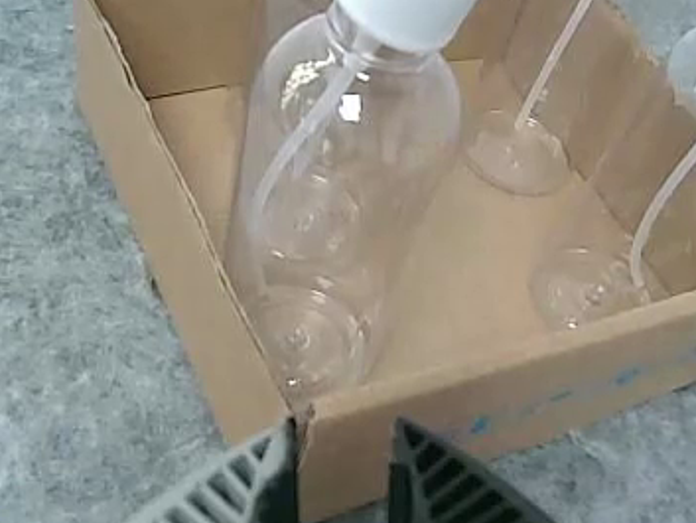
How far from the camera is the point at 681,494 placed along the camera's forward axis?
23.0 cm

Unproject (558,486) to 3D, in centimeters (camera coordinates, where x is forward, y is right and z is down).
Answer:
(22.3, 5.4, 5.8)

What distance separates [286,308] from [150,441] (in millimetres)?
49

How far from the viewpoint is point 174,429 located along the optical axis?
21.0 centimetres

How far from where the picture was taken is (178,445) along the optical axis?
8.18 inches

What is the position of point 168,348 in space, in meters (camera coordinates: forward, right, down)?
(0.225, -0.045, 0.022)

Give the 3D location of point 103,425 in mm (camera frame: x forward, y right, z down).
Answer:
(208, -56, 38)

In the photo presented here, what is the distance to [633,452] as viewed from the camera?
0.24 metres

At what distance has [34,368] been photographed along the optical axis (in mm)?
215

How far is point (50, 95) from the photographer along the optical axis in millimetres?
275

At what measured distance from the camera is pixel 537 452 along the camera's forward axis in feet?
0.76

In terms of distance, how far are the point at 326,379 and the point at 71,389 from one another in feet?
0.20

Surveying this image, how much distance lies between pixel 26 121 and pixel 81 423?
0.10 meters

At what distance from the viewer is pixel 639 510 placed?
0.737 feet

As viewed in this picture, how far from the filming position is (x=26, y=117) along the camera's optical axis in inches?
10.53
